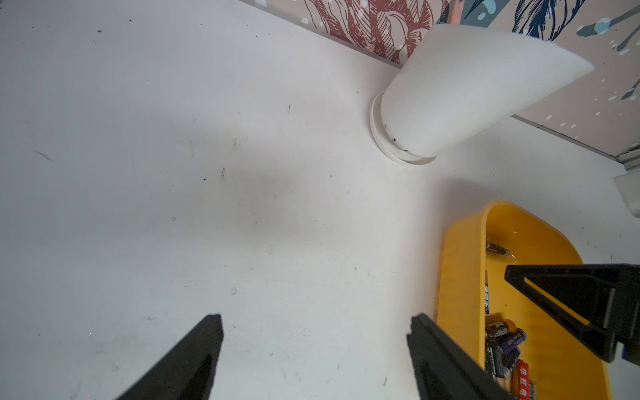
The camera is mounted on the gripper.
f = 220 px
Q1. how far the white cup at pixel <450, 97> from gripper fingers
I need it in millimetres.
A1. 228 millimetres

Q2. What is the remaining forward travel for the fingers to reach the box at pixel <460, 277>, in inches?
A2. 4.5 inches

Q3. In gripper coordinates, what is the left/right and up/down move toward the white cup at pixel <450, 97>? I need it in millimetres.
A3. 130 millimetres to the right, 70 millimetres up

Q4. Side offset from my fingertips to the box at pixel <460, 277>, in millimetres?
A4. 154 millimetres to the right

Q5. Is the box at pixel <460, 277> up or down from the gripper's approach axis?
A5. down

